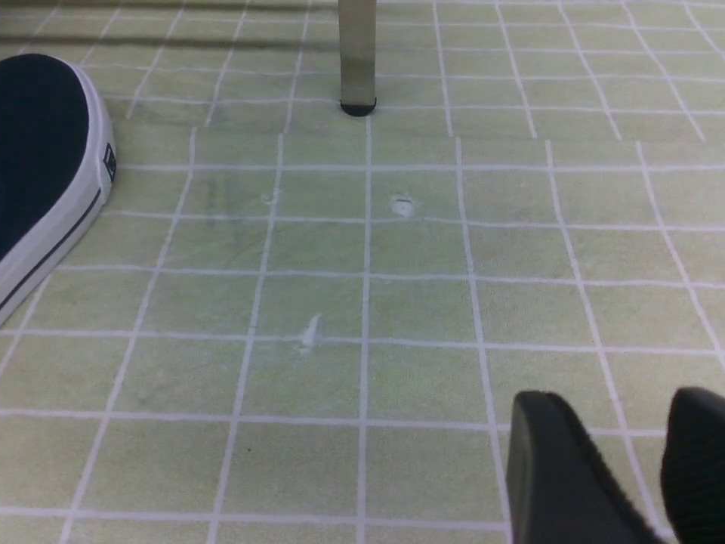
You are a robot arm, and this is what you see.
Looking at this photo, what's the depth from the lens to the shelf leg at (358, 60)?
0.423 metres
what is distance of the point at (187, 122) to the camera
0.452 metres
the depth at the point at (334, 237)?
0.347 metres
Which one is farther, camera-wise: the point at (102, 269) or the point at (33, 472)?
the point at (102, 269)
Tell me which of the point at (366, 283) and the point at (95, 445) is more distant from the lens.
the point at (366, 283)
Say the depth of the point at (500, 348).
0.291 metres
